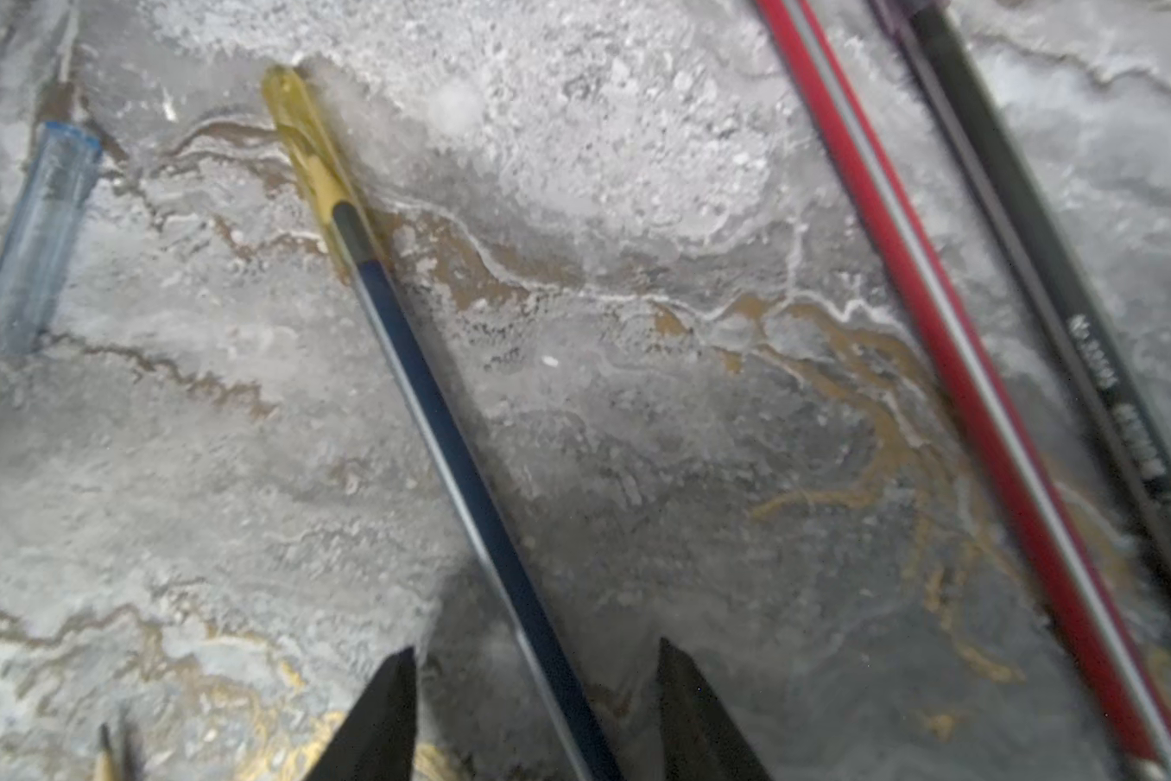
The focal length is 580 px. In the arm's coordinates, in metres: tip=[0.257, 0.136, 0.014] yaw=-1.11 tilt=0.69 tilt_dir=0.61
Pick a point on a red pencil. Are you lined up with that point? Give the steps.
Red pencil: at (1141, 721)
Going straight down, the gripper lands at: (548, 683)
Gap right in the picture ~ 0.090 m
Gap up in the picture ~ 0.000 m
Picture right, in the arm's axes = (cos(yaw), sin(yaw)) = (cos(-1.11), sin(-1.11)) = (0.445, -0.896)
Picture up, in the arm's axes = (-sin(yaw), cos(yaw)) = (0.896, 0.445)
Move = gap right * picture right + gap up * picture up = 0.090 * (0.445, -0.896) + 0.000 * (0.896, 0.445) = (0.040, -0.081) m
Goal = tip + move = (0.257, 0.136) + (0.040, -0.081) = (0.297, 0.055) m
Length of the move = sqrt(0.040**2 + (-0.081)**2) = 0.090 m
Lined up (within 0.02 m)? 0.090 >= 0.02, so no
